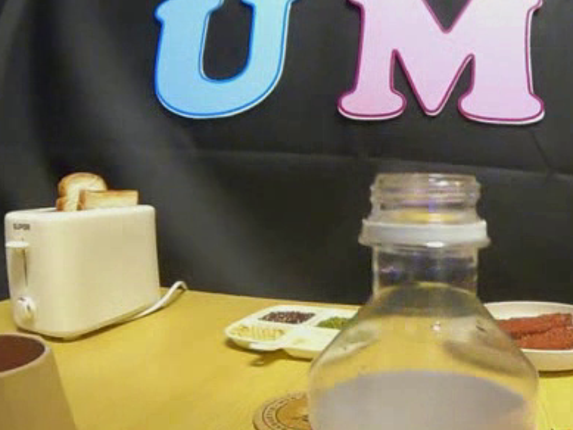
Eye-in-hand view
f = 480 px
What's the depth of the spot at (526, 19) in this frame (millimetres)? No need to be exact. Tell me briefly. 702 millimeters, roughly.
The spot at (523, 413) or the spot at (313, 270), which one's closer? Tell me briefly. The spot at (523, 413) is closer to the camera.
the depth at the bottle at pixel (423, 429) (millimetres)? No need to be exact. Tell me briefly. About 95 millimeters from the camera.
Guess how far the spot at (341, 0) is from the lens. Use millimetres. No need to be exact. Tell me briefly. About 807 millimeters.
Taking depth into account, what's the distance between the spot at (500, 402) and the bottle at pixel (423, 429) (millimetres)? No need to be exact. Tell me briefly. I get 20 millimeters.
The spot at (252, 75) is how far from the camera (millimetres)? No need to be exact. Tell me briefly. Looks like 859 millimeters.
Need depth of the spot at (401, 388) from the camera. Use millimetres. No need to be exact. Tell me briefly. Maybe 100 millimeters.
